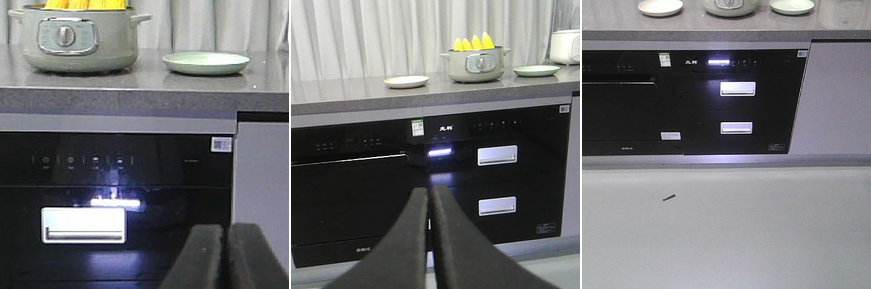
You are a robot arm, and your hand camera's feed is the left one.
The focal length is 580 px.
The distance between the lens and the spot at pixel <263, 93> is 110.8 centimeters.
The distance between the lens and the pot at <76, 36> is 120.7 centimeters.
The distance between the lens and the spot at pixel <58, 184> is 116.4 centimeters.
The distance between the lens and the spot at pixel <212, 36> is 171.7 centimeters.
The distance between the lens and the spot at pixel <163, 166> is 113.3 centimeters.
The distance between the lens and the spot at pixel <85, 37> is 121.0 centimeters.
